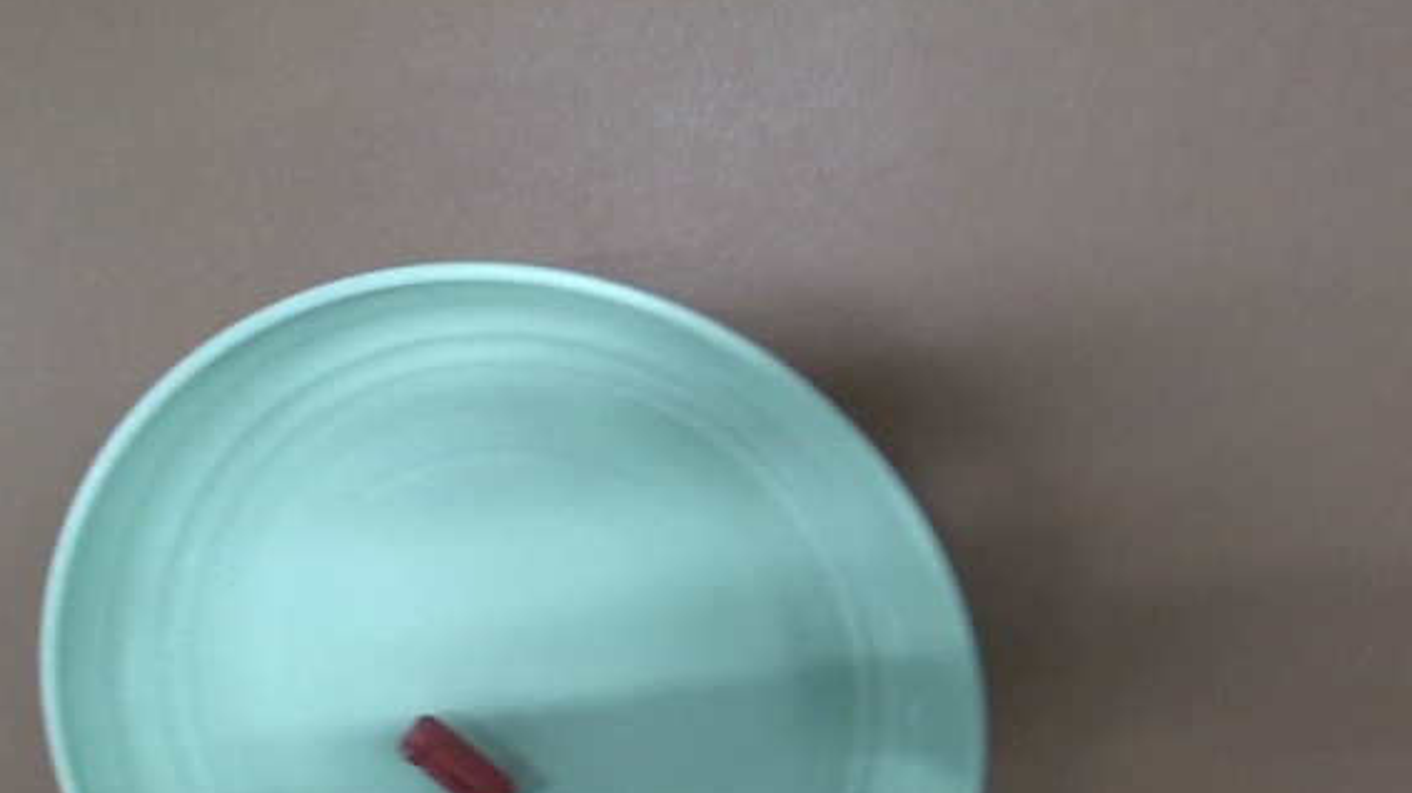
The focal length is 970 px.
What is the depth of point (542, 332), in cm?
18.9
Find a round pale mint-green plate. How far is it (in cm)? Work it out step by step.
Position in the image: (527, 507)
Opposite edges: (43, 693), (979, 693)
Apparent size = 979 − 43 = 936 px
True size ≈ 19.4 cm
Distance = focal length × true size / apparent size = 970 × 19.4 / 936 = 20.1 cm
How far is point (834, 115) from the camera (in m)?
0.186
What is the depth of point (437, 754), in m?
0.219
